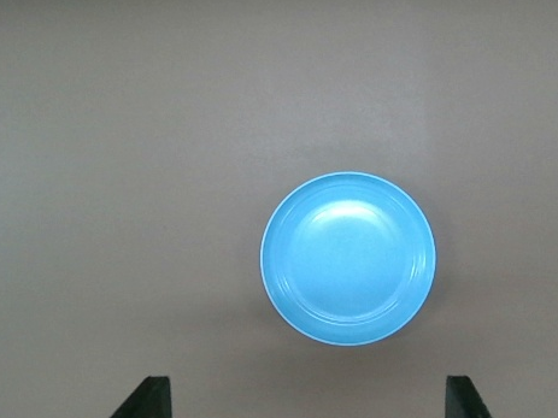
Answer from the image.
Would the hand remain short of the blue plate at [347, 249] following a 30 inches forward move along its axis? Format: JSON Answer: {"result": false}
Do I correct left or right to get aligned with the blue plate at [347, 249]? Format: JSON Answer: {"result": "right"}
